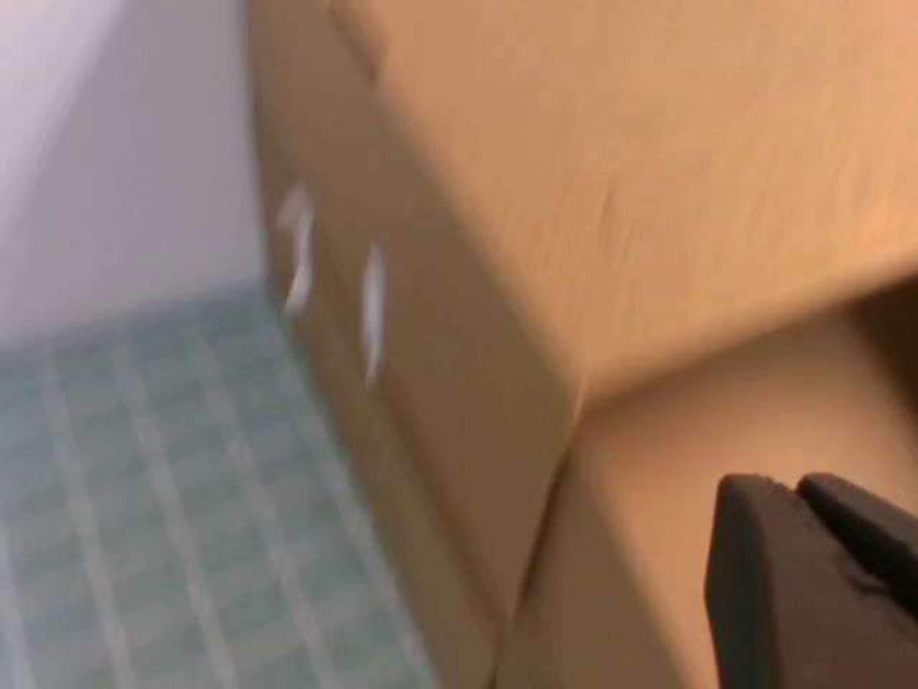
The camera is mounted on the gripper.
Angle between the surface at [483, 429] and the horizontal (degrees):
84
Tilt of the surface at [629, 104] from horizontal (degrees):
2
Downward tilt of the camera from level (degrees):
50
